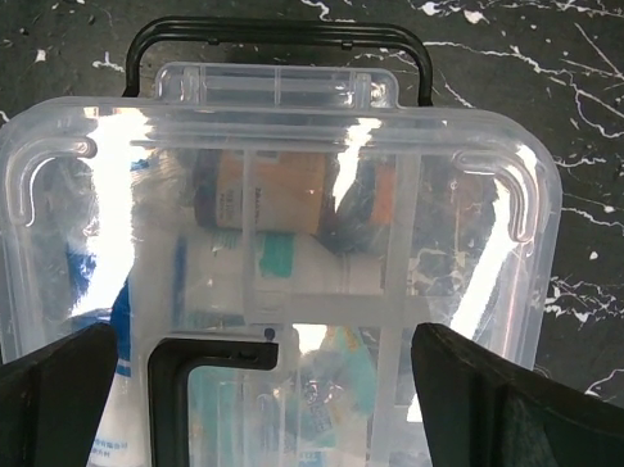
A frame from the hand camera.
1. What's the remaining forward stroke to the dark handle near 209,30 in cm?
17.2 centimetres
2. which way to nudge the arm for the dark handle near 209,30, left or right
left
